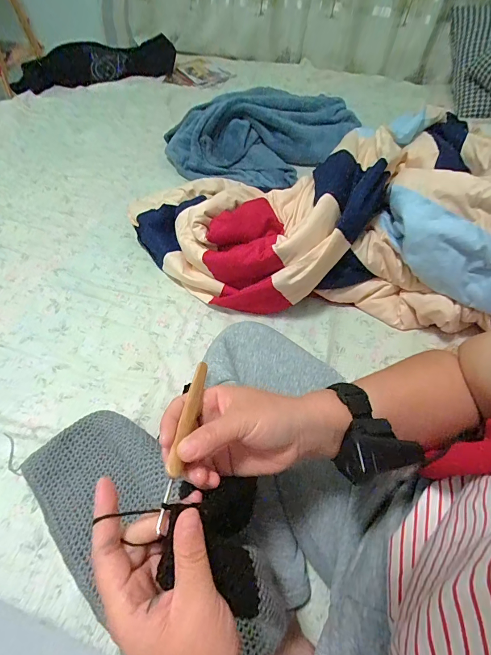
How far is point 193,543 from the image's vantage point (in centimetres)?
22.0

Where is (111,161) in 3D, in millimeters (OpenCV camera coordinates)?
(-380, -472, 982)

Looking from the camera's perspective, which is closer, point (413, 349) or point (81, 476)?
point (81, 476)

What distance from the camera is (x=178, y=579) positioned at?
0.679 ft

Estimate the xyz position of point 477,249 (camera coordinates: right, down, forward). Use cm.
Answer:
(35.4, -11.9, 52.7)

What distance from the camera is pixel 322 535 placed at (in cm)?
40.8

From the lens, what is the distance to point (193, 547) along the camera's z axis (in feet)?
0.715

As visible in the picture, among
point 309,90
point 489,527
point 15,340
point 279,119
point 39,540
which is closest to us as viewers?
point 489,527

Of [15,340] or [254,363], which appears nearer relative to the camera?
[254,363]

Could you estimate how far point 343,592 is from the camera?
335 mm

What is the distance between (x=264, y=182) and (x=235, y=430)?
0.824 m

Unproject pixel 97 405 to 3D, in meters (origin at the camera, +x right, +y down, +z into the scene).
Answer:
(-0.240, 0.125, 0.559)

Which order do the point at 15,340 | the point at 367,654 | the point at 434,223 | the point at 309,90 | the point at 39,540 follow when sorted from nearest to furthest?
the point at 367,654, the point at 39,540, the point at 434,223, the point at 15,340, the point at 309,90

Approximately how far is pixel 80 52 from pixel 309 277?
133.9 cm

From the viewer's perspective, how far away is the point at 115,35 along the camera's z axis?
59.84 inches

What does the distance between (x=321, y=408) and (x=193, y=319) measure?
41.8 cm

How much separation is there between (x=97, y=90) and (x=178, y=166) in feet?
2.131

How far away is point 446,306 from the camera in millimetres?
602

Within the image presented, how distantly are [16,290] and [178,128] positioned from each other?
25.32 inches

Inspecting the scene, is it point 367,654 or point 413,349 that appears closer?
point 367,654

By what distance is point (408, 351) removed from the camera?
0.648 metres

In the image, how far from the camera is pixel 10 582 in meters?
0.430

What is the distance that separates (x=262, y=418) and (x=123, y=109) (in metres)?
1.299
